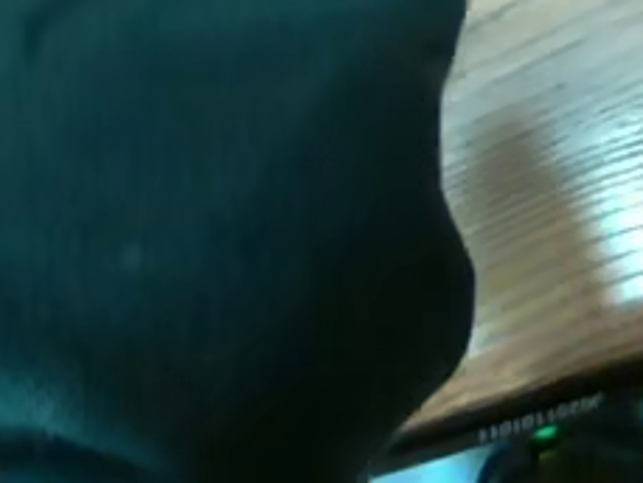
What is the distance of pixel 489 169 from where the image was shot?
0.311m

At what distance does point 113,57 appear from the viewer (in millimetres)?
271

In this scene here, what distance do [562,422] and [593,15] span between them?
0.451 ft

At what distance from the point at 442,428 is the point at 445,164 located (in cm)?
8.9

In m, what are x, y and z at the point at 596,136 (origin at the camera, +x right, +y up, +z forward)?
(0.090, 0.035, 0.302)

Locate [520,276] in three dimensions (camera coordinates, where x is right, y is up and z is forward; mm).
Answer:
(70, -12, 327)

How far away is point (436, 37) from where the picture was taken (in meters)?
0.284

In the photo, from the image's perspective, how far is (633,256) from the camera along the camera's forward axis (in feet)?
1.049

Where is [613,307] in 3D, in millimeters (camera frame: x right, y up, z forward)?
(102, -22, 327)

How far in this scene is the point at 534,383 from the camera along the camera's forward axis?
0.324 m

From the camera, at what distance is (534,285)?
1.078 feet

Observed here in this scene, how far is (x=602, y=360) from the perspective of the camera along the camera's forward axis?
32.4 centimetres

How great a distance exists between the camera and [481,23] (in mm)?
290

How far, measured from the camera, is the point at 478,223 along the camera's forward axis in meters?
0.320

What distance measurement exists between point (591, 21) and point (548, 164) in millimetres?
50
